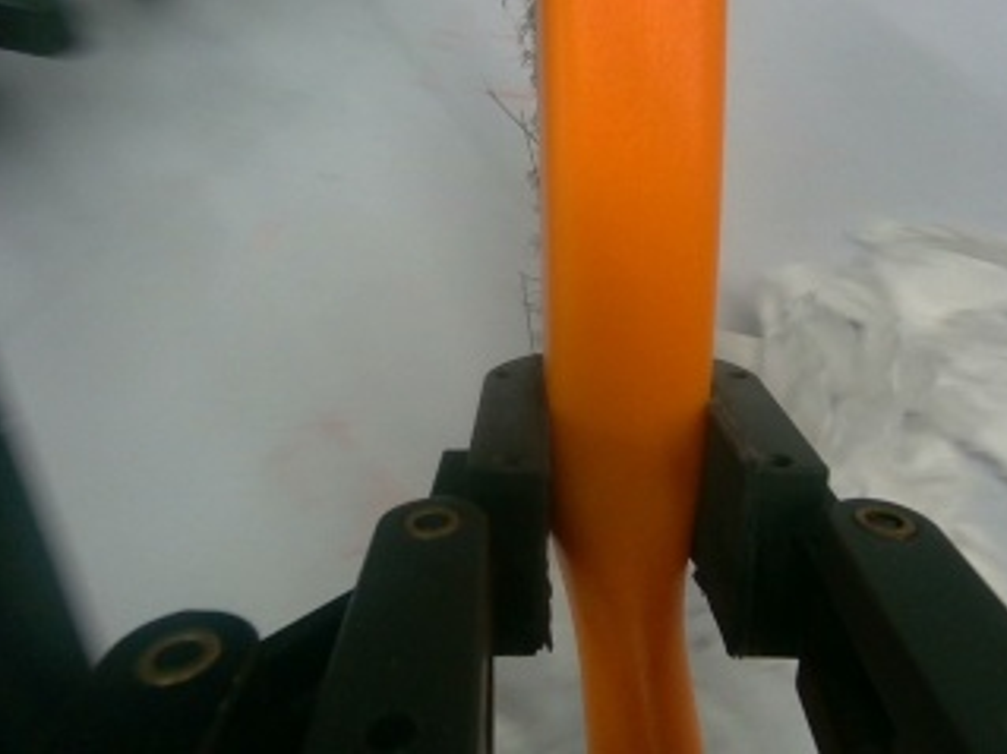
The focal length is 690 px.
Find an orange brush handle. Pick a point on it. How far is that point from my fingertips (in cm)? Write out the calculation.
Where the fingertips would meet: pixel (608, 414), depth: about 11.2 cm
Orange brush handle: pixel (632, 48), depth: about 7.7 cm
Ahead = object depth - fingertip depth = 7.7 - 11.2 = -3.5 cm
Right of the fingertips: about 0.0 cm
Down from the fingertips: about -4.3 cm
Total distance = sqrt(ahead^2 + right^2 + down^2) = sqrt((-3.5)^2 + 0.0^2 + (-4.3)^2) = 5.5 cm
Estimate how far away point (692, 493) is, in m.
0.091
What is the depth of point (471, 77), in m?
0.239
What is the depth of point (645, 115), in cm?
7.9
